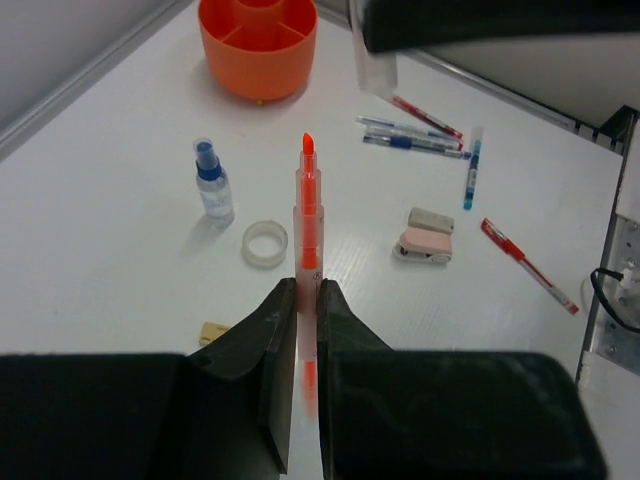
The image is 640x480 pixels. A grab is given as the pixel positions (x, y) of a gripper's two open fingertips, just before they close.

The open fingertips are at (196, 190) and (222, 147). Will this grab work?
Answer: Yes

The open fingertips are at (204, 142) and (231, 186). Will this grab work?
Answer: Yes

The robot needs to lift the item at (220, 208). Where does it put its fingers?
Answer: [[186, 175], [231, 165]]

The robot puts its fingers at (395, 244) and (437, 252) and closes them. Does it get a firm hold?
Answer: No

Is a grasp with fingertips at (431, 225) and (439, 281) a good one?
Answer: Yes

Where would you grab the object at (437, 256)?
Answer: [[416, 225], [423, 275]]

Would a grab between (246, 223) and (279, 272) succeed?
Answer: No

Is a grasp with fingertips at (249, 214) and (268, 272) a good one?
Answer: No

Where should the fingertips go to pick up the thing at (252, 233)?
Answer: [[257, 273], [274, 217]]

